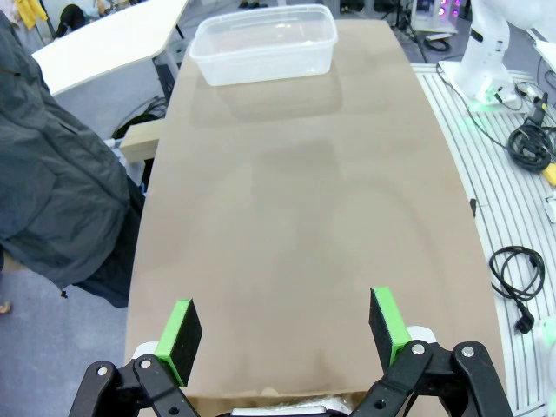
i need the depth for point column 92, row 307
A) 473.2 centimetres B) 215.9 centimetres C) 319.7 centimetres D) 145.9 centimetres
D
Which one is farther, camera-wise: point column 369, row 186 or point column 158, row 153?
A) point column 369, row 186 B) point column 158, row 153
B
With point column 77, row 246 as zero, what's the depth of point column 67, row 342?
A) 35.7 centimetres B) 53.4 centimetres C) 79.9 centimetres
C
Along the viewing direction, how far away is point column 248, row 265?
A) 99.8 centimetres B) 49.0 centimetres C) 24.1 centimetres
B
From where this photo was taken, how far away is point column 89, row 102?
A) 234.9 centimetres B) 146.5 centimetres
A
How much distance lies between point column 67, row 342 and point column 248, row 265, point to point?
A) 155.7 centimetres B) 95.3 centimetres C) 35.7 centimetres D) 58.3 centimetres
A
